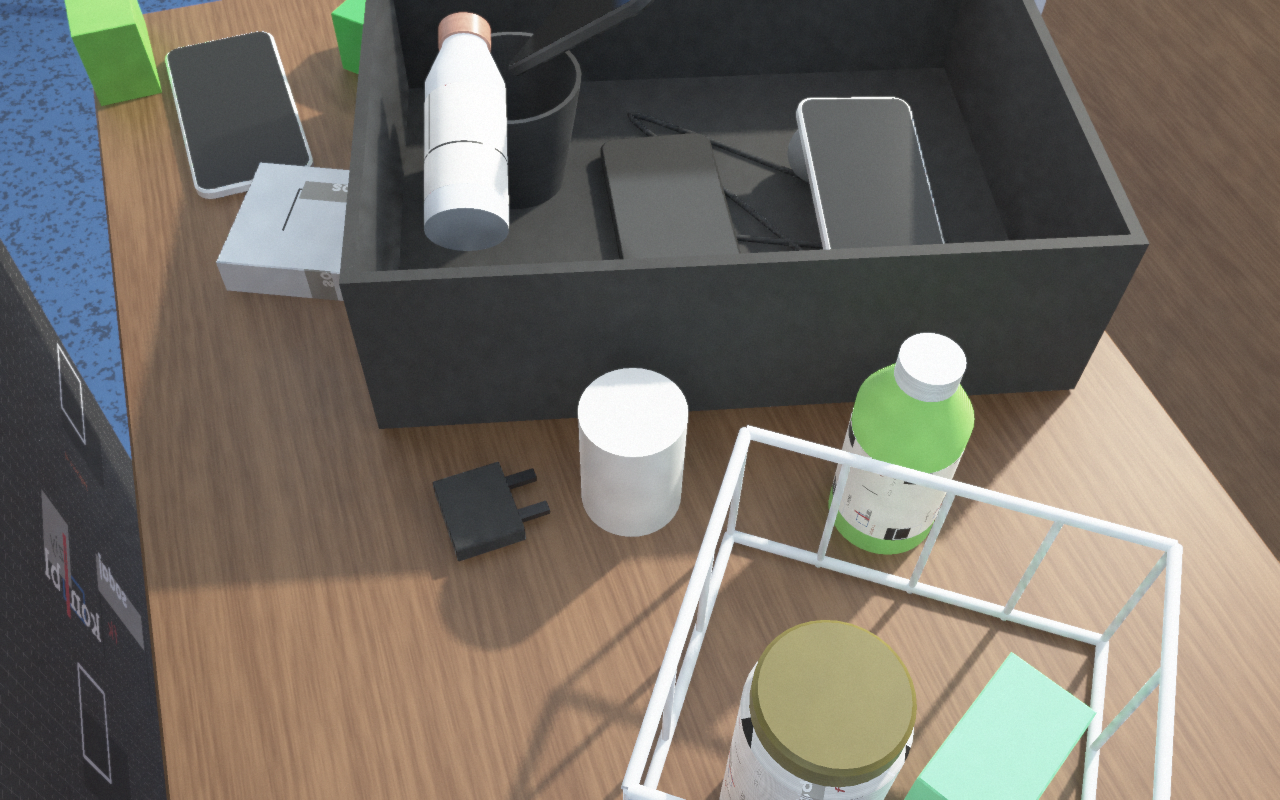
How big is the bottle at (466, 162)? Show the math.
True span ≈ 14.0 cm
Edge pixels: (466, 13), (466, 250)
Span in the image = 250 - 13 = 237 px
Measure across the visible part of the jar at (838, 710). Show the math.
True span ≈ 6.5 cm
Edge pixels: (738, 710), (916, 710)
Span in the image = 916 - 738 = 178 px
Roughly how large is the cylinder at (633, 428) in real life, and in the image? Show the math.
True span ≈ 9.1 cm
Edge pixels: (633, 368), (633, 536)
Span in the image = 536 - 368 = 168 px
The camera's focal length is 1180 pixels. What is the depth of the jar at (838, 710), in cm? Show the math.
Depth = focal length * true span / span in the image = 1180 * 6.5 / 178 = 43.1 cm
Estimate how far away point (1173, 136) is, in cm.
107.5
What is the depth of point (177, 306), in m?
0.712
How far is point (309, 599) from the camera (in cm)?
59.7
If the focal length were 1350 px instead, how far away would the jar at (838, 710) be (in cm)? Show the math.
Depth = focal length * true span / span in the image = 1350 * 6.5 / 178 = 49.3 cm
